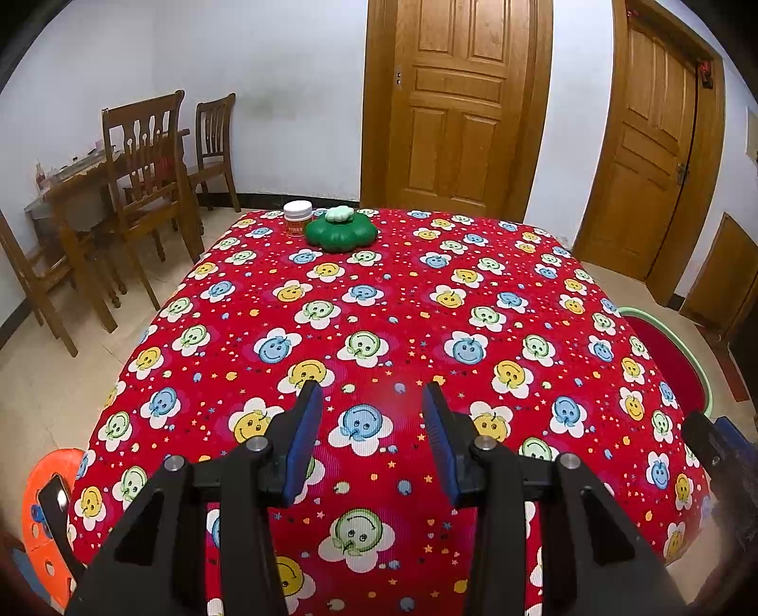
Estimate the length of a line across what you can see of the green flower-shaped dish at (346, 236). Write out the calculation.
Real size ≈ 9.5 cm
Opposite edges: (305, 235), (377, 230)
Apparent size = √((377 − 305)² + (235 − 230)²) = 72 px
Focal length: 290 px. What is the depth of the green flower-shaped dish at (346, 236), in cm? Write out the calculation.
Depth = focal length × real size ÷ apparent size = 290 × 9.5 ÷ 72 = 38.3 cm
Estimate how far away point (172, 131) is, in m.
0.832
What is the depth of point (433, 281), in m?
0.313
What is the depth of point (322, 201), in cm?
179.0
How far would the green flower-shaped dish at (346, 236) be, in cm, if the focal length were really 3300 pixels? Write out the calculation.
Depth = focal length × real size ÷ apparent size = 3300 × 9.5 ÷ 72 = 435.4 cm
